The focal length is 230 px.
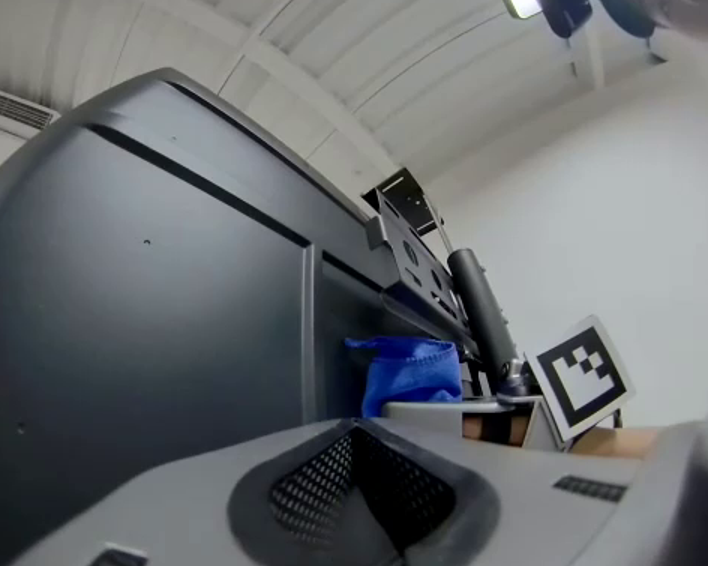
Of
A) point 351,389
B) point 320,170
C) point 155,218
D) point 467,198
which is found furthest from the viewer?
point 320,170

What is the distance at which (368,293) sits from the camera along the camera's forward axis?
0.997 ft

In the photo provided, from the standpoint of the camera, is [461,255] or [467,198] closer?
[461,255]

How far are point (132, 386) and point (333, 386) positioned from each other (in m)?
0.144

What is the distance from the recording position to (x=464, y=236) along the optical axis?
51.55 inches

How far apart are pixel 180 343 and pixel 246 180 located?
0.174 m

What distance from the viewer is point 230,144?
0.213 metres

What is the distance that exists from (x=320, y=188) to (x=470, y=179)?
1.473m

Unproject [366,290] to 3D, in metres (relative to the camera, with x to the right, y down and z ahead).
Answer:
(0.017, 0.010, 0.306)

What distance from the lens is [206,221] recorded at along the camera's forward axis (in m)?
0.152

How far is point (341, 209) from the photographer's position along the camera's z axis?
358 millimetres

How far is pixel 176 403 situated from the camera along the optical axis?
8.6 centimetres

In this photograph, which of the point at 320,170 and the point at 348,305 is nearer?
the point at 348,305

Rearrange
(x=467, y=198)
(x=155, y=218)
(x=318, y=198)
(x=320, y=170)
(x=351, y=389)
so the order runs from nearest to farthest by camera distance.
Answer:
(x=155, y=218)
(x=351, y=389)
(x=318, y=198)
(x=467, y=198)
(x=320, y=170)

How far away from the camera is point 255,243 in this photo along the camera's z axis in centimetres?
18.4

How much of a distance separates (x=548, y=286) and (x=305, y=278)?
1.199 meters

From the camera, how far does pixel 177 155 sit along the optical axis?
142 millimetres

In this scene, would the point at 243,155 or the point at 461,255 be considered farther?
the point at 461,255

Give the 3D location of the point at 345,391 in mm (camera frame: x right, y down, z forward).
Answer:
(-7, 96, 186)

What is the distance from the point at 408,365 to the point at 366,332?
0.295ft

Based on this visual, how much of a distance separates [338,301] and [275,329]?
0.091m

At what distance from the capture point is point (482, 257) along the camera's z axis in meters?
1.191

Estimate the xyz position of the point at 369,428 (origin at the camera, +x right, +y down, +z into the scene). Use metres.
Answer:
(0.008, 0.066, 0.090)
